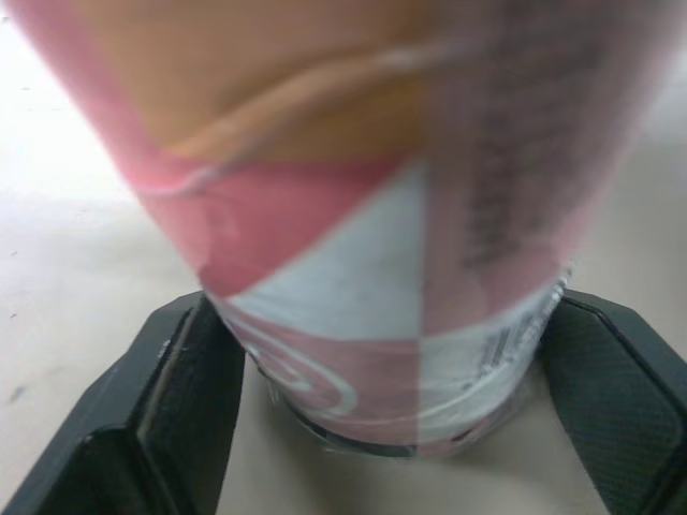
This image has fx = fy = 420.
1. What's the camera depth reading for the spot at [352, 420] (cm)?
The camera sees the spot at [352, 420] at a depth of 6.8 cm.
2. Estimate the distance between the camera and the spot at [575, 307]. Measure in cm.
From the viewpoint of this photo, the spot at [575, 307] is 7.5 cm away.
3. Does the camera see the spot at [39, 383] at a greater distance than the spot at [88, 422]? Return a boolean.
true
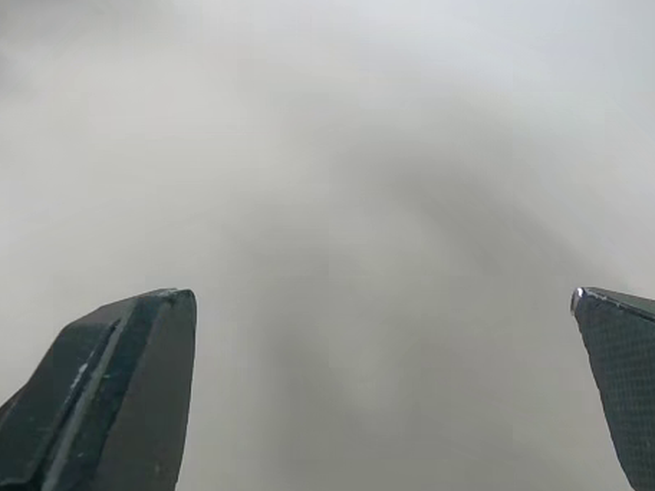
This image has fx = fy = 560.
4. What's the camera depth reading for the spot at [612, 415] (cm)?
The camera sees the spot at [612, 415] at a depth of 8.8 cm.
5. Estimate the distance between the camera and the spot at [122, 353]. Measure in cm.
From the viewpoint of this photo, the spot at [122, 353] is 6.9 cm away.
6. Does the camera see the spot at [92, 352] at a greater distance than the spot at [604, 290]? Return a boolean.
false
